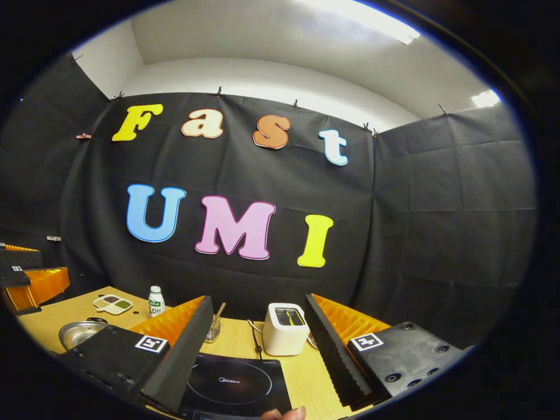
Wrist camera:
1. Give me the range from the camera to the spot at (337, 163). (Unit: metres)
around 1.086 m
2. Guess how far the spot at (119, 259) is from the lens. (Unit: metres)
around 0.685 m
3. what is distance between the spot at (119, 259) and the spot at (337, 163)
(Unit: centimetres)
around 141.8 cm
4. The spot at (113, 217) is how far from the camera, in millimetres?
around 696 mm
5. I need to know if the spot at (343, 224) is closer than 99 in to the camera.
yes
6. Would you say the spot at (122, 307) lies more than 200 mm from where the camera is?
yes
